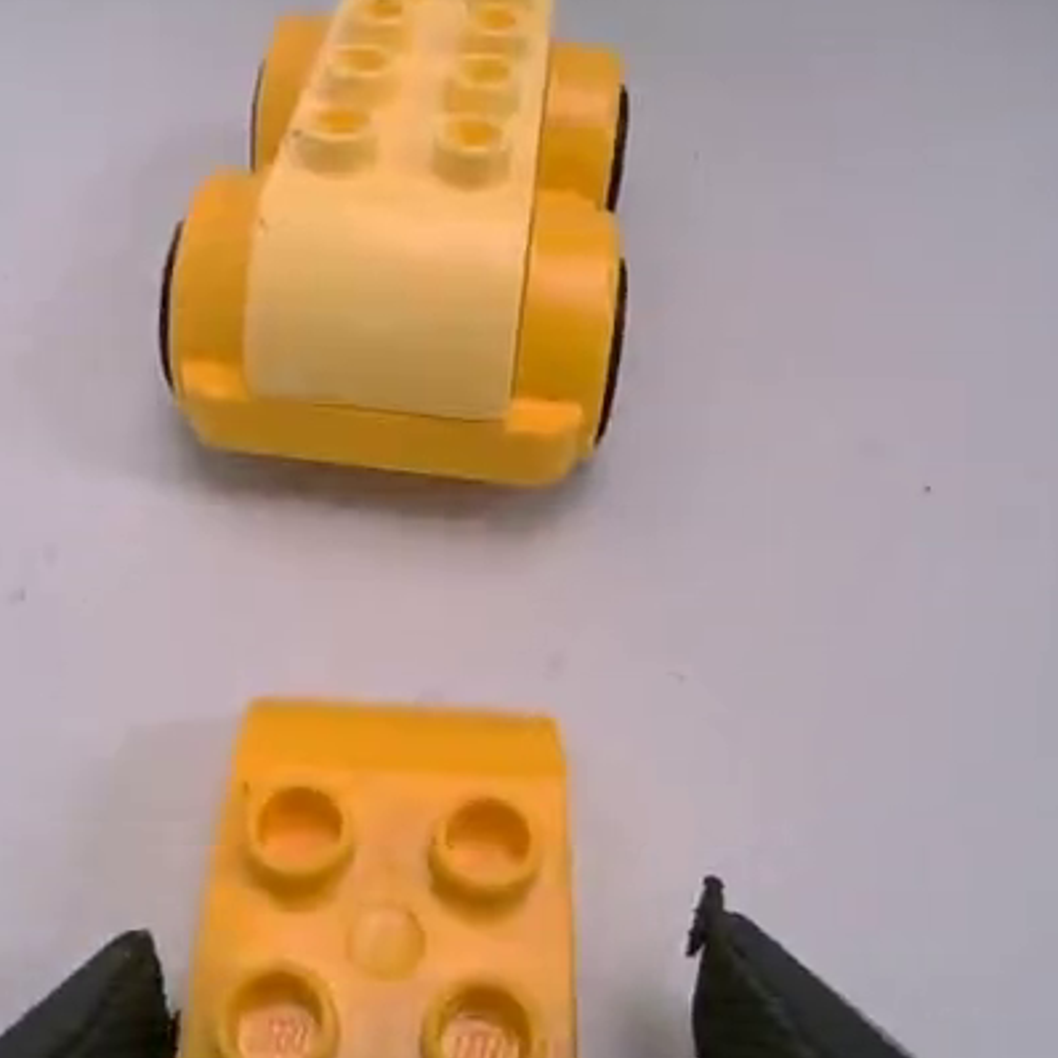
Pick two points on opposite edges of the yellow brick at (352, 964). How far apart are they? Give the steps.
Physical size ≈ 3.1 cm
Endpoints: (195, 964), (572, 964)
Size in pixels = 572 - 195 = 377 px
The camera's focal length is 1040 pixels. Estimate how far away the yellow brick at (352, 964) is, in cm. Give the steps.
Depth = focal length * physical size / size in pixels = 1040 * 3.1 / 377 = 8.6 cm
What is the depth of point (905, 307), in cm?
17.9
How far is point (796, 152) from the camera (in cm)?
20.8
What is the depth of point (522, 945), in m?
0.086
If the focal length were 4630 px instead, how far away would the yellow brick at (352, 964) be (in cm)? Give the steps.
Depth = focal length * physical size / size in pixels = 4630 * 3.1 / 377 = 38.1 cm
